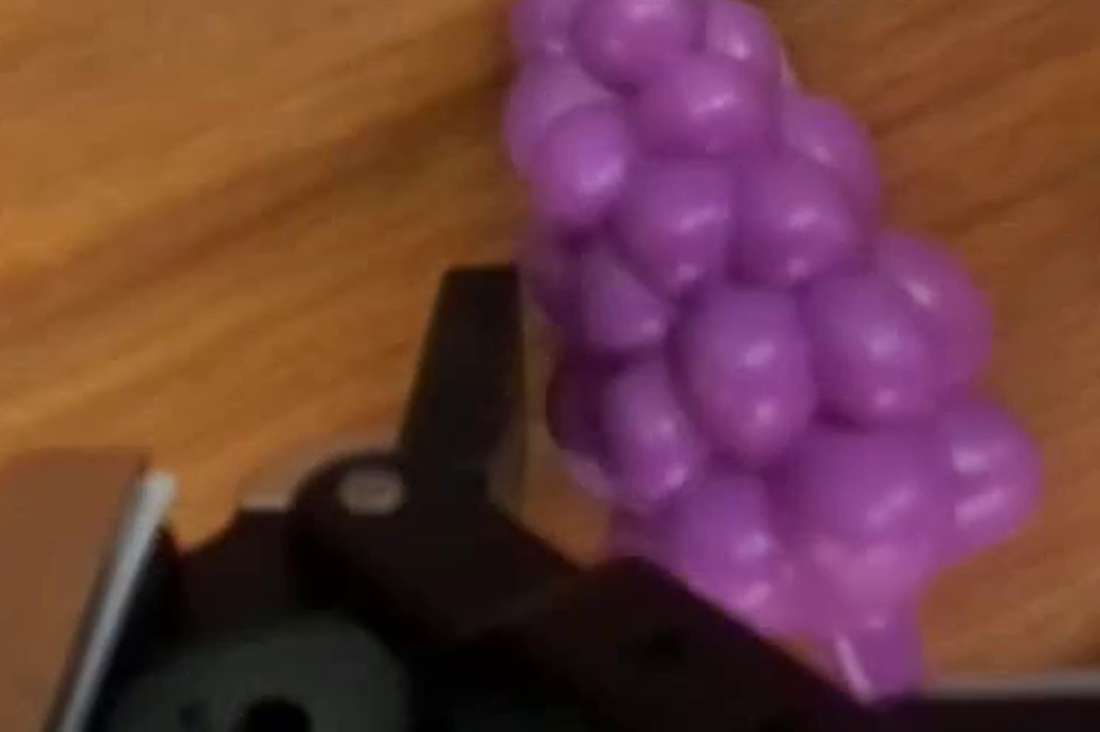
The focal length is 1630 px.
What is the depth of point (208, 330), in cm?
18.1
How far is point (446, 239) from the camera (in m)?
0.179
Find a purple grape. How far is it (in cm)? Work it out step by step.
Pixel: (673, 221)
Opposite edges: (673, 161), (673, 297)
Span in the image = 297 - 161 = 136 px
Physical span ≈ 1.3 cm
Distance = focal length * physical span / span in the image = 1630 * 1.3 / 136 = 15.6 cm
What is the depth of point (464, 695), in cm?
9.5
